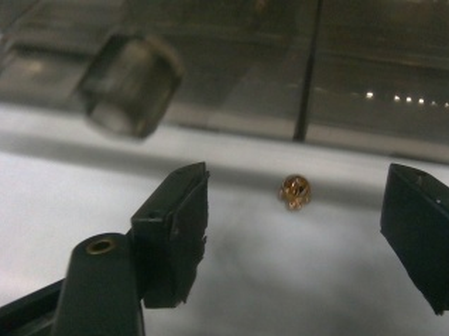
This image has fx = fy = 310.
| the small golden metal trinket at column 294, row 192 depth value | 12.1 cm |
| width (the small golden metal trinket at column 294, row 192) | 1.2 cm |
